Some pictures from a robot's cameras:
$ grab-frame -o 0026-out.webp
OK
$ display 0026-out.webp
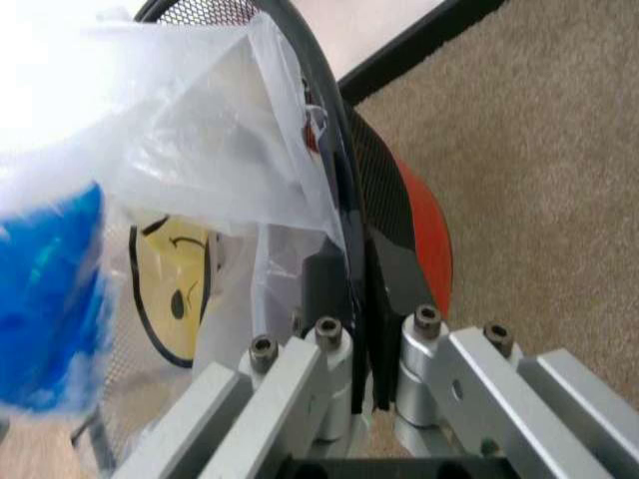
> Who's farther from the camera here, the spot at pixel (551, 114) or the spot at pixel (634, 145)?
the spot at pixel (551, 114)
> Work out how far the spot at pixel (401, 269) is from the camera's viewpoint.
about 0.107 meters
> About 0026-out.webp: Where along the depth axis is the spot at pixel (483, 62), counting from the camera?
about 0.421 meters
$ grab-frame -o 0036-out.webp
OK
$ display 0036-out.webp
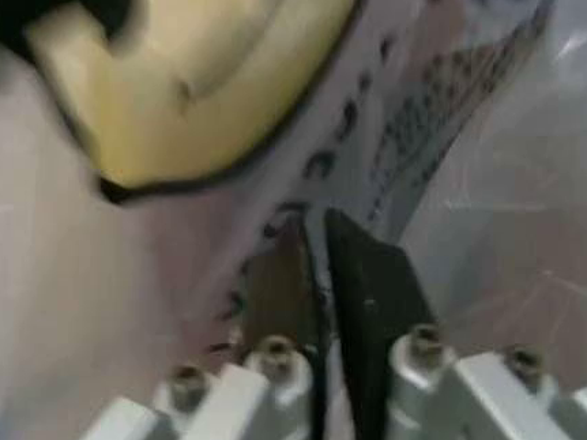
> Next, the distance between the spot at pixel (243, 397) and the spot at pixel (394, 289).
about 0.043 meters
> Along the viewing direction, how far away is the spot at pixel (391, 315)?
about 0.093 meters
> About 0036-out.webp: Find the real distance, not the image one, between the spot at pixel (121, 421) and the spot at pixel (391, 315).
about 0.055 meters
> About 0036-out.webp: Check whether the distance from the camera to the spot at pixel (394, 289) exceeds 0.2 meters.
no
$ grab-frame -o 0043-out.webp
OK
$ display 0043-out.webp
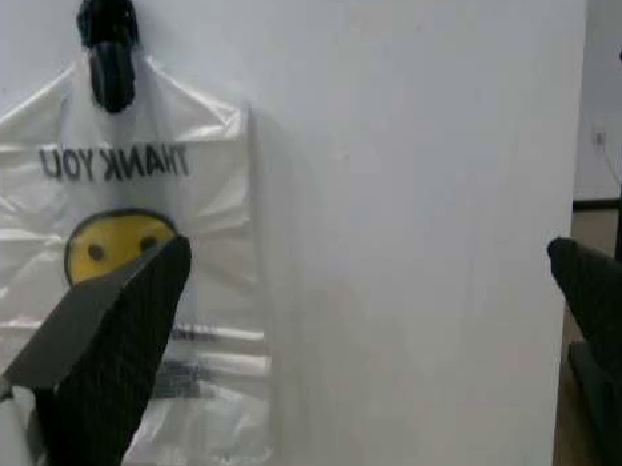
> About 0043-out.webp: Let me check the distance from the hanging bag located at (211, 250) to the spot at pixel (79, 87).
about 0.185 meters
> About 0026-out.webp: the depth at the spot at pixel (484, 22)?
about 0.427 meters
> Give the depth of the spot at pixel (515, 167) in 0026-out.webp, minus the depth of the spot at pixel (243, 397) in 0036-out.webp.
0.304 meters
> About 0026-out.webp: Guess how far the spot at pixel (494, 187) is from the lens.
about 0.385 meters
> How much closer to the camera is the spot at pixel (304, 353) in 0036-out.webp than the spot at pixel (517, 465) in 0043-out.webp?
0.452 meters
